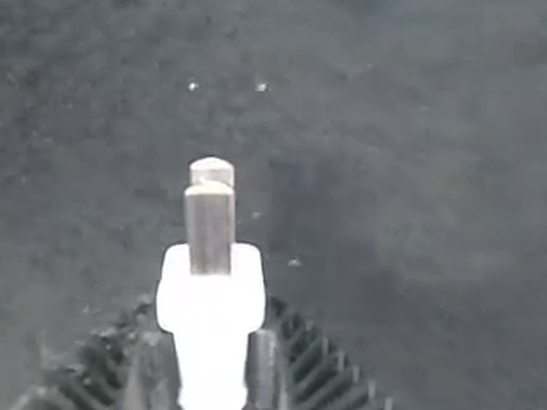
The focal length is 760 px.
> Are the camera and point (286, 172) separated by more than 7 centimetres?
yes
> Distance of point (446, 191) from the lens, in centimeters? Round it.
14 centimetres
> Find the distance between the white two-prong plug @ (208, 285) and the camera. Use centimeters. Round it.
12 centimetres
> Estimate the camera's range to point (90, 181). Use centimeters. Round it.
14 centimetres
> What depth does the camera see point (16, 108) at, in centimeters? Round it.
13 centimetres
